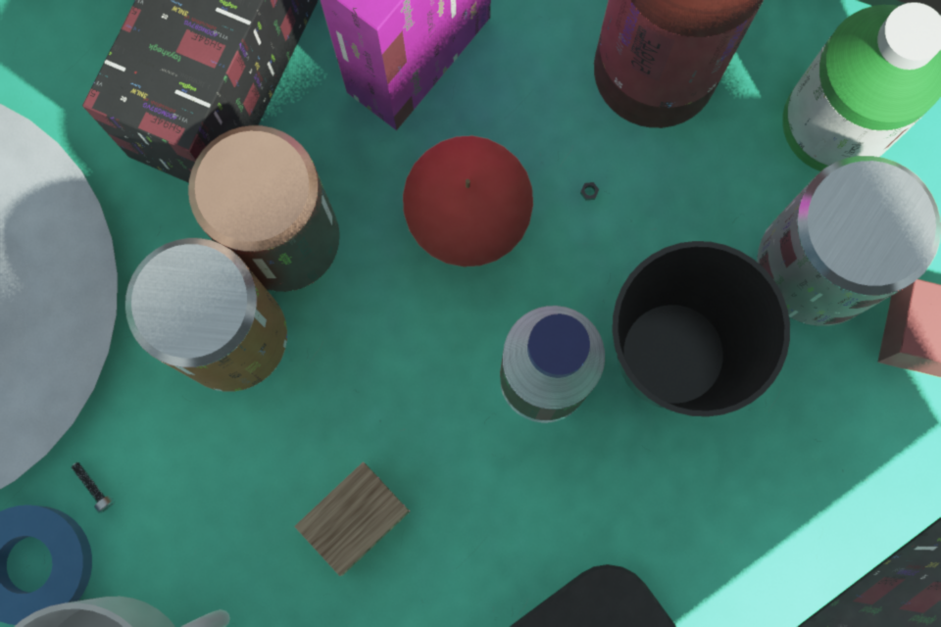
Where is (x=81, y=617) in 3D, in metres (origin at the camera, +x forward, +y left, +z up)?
(0.764, 0.220, -0.173)

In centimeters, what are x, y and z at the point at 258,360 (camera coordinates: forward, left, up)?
(73.4, 11.6, -2.5)

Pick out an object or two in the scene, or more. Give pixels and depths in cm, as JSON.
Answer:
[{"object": "can", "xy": [206, 314], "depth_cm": 67.3}, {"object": "cup", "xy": [700, 329], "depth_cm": 79.1}]

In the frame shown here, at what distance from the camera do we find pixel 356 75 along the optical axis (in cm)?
76.4

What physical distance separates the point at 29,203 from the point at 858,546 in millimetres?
523

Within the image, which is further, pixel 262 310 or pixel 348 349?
pixel 348 349

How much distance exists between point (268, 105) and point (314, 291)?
0.119 m

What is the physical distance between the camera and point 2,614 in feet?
2.461

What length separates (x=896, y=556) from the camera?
26.72 inches

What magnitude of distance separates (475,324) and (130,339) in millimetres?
204

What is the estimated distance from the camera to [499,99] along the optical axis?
0.819 meters

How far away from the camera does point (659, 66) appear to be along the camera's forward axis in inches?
28.13

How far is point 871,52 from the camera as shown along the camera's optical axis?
689 mm

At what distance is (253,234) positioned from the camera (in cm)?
68.0

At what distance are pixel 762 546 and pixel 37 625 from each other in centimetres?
40.3

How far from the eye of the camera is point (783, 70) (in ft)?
2.694

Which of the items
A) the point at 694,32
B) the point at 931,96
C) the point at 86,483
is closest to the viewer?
the point at 694,32

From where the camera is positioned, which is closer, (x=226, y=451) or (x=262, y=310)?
(x=262, y=310)
